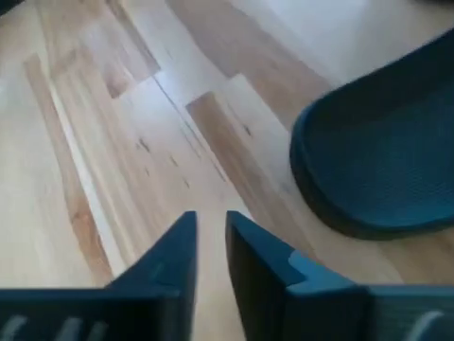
Which way, up or down in its own camera frame, should the end effector shift to point directly at the black rubber slide at x=386, y=143? -> up
Is the tool tip left of the black rubber slide at x=386, y=143? True or false? -> True
How far is the black rubber slide at x=386, y=143 from where the picture was taken? (in inches) -> 5.9
